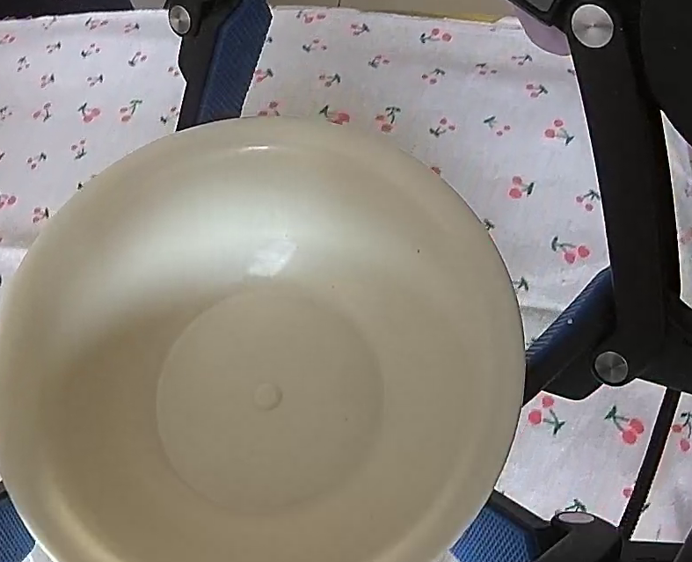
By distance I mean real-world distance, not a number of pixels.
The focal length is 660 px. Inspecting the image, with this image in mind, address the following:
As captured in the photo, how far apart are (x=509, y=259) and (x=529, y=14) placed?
0.673 ft

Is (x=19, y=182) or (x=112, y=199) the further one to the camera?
(x=19, y=182)

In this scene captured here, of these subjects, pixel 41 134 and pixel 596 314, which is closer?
pixel 596 314

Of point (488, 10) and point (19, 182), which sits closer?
point (19, 182)

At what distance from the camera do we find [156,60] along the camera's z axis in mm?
381

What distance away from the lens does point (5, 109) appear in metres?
0.386

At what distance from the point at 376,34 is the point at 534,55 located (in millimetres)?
92

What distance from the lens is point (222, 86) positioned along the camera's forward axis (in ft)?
0.471

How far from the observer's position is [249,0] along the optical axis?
12.7 centimetres

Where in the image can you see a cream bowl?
[256, 383]

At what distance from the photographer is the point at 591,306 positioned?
0.351 ft

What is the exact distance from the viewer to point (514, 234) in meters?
0.293

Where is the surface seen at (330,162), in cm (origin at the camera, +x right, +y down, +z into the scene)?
(-0.3, -2.3, 12.4)

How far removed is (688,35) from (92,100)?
0.371m

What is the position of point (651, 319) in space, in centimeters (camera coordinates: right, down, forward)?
(4.9, 0.5, 9.5)

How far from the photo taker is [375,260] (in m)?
0.123

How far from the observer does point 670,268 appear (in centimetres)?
9.3
